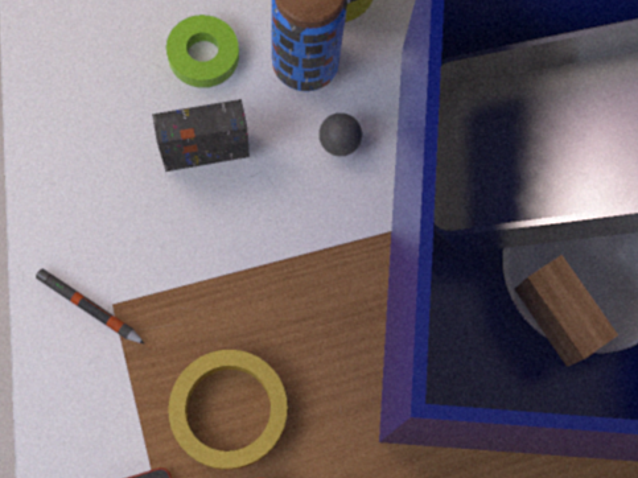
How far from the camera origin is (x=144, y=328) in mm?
931

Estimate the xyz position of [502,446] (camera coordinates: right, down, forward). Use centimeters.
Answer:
(16.1, 18.3, 86.8)

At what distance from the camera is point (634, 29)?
2.840 feet

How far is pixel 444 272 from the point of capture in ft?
3.13

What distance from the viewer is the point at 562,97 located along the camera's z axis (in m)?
0.92

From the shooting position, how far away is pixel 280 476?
0.90 metres

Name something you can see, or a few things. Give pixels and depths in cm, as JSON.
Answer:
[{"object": "block", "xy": [566, 310], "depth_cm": 84.2}, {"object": "box", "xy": [201, 135], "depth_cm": 90.6}]

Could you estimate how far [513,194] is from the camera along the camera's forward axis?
91.4cm

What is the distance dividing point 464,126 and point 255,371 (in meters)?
0.31

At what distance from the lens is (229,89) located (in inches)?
39.46

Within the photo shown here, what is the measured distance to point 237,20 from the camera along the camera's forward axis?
102.4 centimetres

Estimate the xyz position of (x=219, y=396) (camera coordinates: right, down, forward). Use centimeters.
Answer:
(-9.1, 14.5, 91.7)
